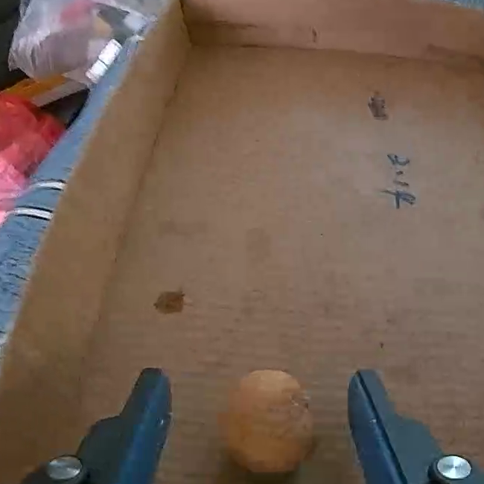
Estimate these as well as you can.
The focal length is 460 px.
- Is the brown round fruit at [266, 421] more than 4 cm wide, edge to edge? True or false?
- False.
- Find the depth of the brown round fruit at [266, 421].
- 11.2 cm.
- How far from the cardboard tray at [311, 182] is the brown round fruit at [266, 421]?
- 9.8 cm.
